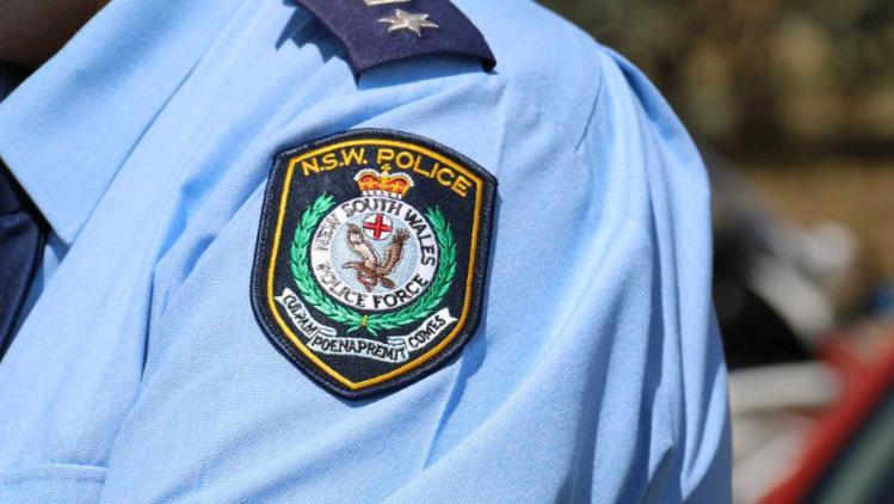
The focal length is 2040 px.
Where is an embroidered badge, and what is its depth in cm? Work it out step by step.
Position in the image: (371, 257)
Opposite edges: (333, 391), (407, 135)
Apparent size = sqrt((407 - 333)^2 + (391 - 135)^2) = 266 px
Actual size ≈ 9.6 cm
Distance from the camera = focal length * actual size / apparent size = 2040 * 9.6 / 266 = 73.6 cm
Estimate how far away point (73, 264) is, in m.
0.78
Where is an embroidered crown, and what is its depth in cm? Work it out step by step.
Position in the image: (383, 183)
Opposite edges: (353, 178), (411, 186)
Apparent size = sqrt((411 - 353)^2 + (186 - 178)^2) = 59 px
Actual size ≈ 2.1 cm
Distance from the camera = focal length * actual size / apparent size = 2040 * 2.1 / 59 = 72.6 cm
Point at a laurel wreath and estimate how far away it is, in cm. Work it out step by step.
Position in the image: (351, 314)
Opposite edges: (290, 264), (449, 286)
Apparent size = sqrt((449 - 290)^2 + (286 - 264)^2) = 161 px
Actual size ≈ 5.7 cm
Distance from the camera = focal length * actual size / apparent size = 2040 * 5.7 / 161 = 72.2 cm
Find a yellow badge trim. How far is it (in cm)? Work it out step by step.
Position in the image: (467, 278)
Opposite edges: (350, 388), (398, 142)
Apparent size = sqrt((398 - 350)^2 + (388 - 142)^2) = 251 px
Actual size ≈ 9.2 cm
Distance from the camera = focal length * actual size / apparent size = 2040 * 9.2 / 251 = 74.8 cm
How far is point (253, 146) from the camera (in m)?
0.75
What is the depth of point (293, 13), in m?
0.80
